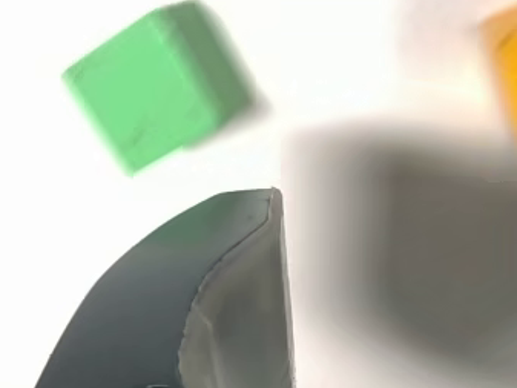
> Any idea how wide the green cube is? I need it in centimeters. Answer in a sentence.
The green cube measures 5.4 cm across.
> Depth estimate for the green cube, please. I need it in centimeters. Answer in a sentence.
Looking through the camera, the green cube is about 18.5 cm away.
